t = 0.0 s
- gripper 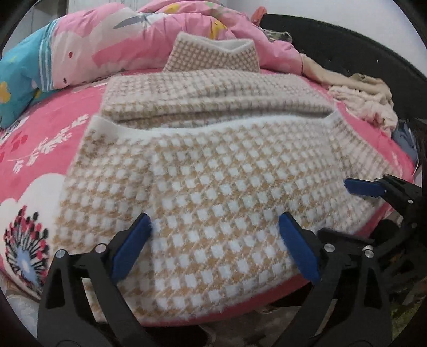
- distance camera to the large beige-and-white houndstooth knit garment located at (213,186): 12 cm
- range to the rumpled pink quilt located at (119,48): 32 cm
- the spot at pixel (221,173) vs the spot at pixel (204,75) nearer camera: the spot at pixel (221,173)
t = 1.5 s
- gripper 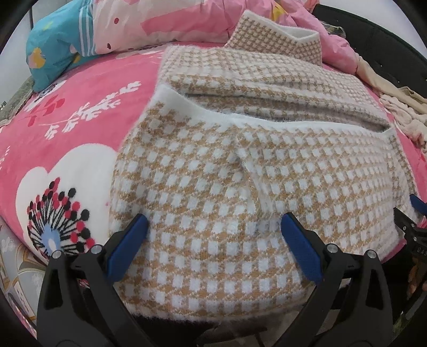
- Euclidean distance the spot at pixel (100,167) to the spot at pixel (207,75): 14 cm
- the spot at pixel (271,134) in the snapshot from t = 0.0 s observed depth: 15 cm
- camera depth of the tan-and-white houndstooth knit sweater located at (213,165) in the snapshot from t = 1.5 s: 12 cm
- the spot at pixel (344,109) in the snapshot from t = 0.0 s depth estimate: 38 cm
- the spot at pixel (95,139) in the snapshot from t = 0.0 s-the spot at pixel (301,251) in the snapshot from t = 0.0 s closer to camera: the spot at pixel (301,251) in the snapshot from t = 0.0 s
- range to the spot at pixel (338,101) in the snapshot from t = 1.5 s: 15 cm
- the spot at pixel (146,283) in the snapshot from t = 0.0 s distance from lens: 8 cm
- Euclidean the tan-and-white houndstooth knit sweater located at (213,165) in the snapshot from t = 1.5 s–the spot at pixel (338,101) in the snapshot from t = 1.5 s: 18 cm
